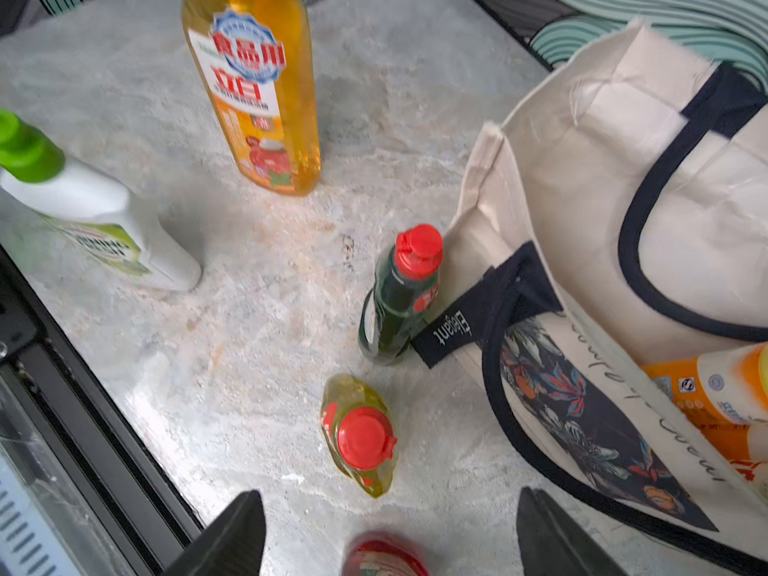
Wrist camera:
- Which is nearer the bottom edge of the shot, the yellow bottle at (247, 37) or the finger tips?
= the finger tips
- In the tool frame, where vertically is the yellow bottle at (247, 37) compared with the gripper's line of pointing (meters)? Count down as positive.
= -0.139
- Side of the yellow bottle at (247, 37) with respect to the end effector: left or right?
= left
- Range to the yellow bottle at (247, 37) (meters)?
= 0.255
